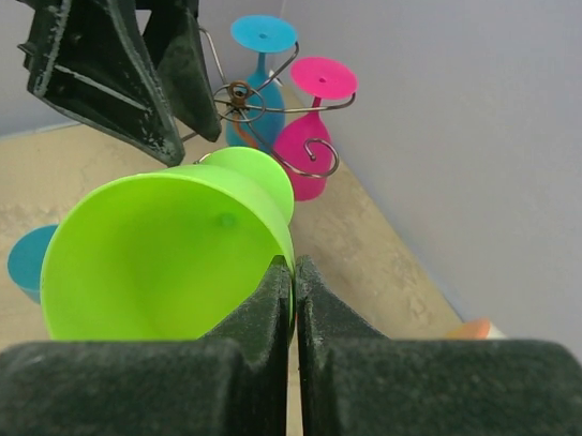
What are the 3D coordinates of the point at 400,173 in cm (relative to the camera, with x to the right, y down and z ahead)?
(19.6, -8.1, 75.2)

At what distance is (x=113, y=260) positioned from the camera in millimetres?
160

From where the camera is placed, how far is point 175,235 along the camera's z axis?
7.08 inches

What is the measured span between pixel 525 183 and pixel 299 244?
0.362 meters

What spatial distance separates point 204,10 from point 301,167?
1.561 feet

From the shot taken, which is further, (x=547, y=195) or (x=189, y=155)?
(x=189, y=155)

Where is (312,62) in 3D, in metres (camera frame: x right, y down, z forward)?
(0.024, -0.174, 0.471)

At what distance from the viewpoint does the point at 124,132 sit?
240 mm

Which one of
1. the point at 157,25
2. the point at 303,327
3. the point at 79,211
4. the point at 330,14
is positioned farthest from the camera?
the point at 330,14

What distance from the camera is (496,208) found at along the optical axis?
606 mm

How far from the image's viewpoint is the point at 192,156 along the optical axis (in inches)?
31.51

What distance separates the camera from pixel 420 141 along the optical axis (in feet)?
2.266

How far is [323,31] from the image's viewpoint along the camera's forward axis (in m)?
0.810

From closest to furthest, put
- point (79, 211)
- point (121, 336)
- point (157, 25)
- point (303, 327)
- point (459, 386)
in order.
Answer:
point (459, 386) → point (303, 327) → point (79, 211) → point (121, 336) → point (157, 25)

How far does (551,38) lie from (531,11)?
0.041 metres

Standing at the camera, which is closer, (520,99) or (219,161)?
(219,161)

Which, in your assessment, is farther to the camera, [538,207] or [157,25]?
[538,207]

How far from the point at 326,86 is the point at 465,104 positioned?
0.259 metres

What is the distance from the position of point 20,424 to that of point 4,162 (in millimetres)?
835

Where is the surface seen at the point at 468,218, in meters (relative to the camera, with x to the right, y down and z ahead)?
(0.279, 0.000, 0.655)

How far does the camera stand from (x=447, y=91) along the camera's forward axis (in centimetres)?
61.8

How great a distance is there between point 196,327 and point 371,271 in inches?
23.05

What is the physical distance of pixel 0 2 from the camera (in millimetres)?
616
